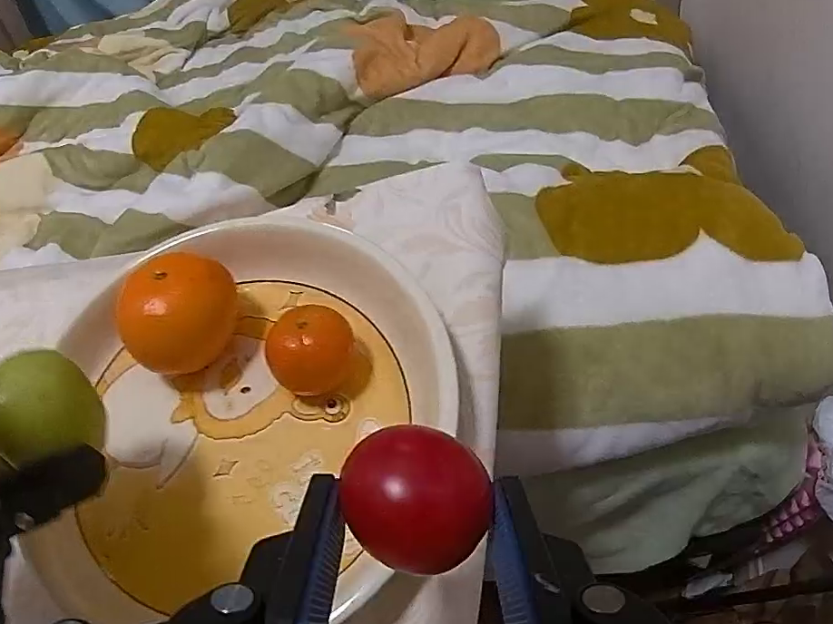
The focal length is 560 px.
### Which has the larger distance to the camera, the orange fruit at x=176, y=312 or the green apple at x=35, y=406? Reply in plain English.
Between the orange fruit at x=176, y=312 and the green apple at x=35, y=406, the one lying at greater depth is the orange fruit.

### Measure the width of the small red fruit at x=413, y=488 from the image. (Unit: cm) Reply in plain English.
To grasp the small red fruit at x=413, y=488, the gripper must open about 3.3 cm.

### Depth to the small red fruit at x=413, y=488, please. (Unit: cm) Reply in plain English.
The small red fruit at x=413, y=488 appears at a camera distance of 10.8 cm.

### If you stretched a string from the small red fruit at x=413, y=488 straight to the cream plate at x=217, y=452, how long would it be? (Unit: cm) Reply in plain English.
The real-world distance between the small red fruit at x=413, y=488 and the cream plate at x=217, y=452 is approximately 14.5 cm.

